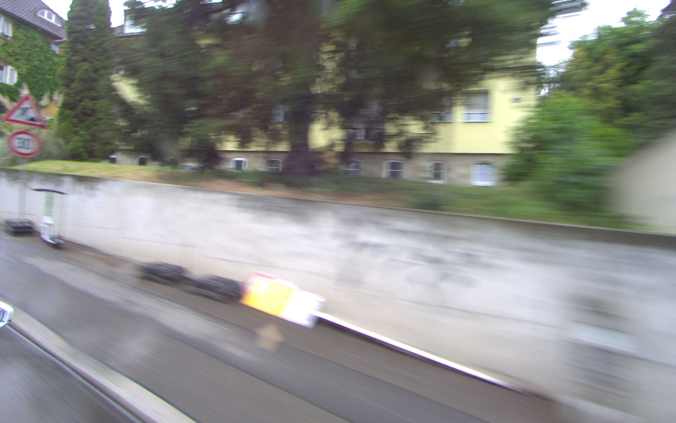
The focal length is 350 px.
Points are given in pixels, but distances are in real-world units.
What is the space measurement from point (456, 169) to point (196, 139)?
12207 mm

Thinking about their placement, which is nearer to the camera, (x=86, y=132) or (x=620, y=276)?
(x=620, y=276)

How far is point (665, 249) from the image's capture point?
2806mm

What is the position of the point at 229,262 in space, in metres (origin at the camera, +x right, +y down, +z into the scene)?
(-1.70, 0.61, 5.39)

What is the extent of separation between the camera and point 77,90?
16.7 m

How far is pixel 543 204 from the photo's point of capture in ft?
17.0

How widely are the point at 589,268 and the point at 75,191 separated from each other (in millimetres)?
9668

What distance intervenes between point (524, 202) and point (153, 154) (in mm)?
7280

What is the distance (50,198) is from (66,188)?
65cm

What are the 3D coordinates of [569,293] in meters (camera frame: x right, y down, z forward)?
(2.07, 0.62, 3.12)

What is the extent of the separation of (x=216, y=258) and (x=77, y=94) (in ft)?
55.3

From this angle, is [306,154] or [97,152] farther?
[97,152]

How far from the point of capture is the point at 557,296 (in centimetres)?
317

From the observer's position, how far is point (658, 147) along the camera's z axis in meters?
4.07

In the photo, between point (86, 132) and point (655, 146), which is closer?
point (655, 146)

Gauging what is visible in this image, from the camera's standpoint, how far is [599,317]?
2.76 m

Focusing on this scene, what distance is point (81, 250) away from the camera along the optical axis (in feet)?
24.3

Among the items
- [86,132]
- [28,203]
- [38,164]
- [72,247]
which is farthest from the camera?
[86,132]

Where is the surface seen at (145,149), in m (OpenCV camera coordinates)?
(-4.01, -1.43, 7.19)

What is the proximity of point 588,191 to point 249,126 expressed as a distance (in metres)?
5.80

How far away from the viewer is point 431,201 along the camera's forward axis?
5.24m

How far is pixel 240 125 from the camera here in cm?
646

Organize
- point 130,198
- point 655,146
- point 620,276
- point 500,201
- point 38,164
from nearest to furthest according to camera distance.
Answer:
point 620,276, point 655,146, point 500,201, point 130,198, point 38,164
